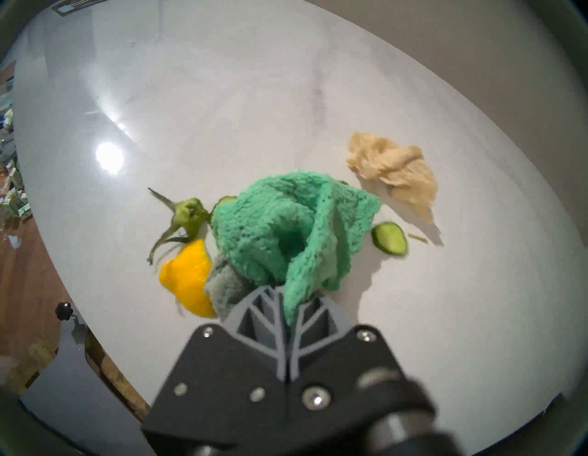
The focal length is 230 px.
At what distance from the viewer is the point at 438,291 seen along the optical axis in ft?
0.502

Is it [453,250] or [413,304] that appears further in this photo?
[453,250]

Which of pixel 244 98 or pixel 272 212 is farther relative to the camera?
pixel 244 98

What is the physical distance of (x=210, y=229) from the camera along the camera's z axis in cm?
12.9

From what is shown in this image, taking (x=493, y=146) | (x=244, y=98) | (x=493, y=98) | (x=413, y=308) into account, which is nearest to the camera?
(x=413, y=308)

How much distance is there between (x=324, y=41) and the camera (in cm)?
38.1

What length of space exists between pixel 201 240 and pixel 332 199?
74 millimetres

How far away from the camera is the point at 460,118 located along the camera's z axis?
1.269 feet

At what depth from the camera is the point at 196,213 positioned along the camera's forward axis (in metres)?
0.125

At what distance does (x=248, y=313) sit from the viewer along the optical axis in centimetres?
8.4

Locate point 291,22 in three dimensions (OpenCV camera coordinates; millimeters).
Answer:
(2, -411, 398)

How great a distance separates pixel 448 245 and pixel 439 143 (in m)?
0.179

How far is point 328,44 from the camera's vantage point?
1.230 ft

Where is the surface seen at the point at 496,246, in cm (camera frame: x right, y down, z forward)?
(22.1, 2.3, 20.7)

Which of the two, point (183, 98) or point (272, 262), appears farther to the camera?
point (183, 98)

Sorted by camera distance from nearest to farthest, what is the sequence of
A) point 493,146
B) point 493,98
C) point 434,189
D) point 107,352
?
point 107,352 < point 434,189 < point 493,146 < point 493,98

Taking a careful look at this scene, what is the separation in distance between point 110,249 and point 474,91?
991mm

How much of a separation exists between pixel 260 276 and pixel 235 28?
0.395 m

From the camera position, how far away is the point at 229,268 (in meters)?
0.103

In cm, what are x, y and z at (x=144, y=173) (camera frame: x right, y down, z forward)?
(-9.5, -3.3, 13.5)

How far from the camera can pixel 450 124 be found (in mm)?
343

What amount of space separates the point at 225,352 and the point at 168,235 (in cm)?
8.2

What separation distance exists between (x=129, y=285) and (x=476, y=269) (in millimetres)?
258
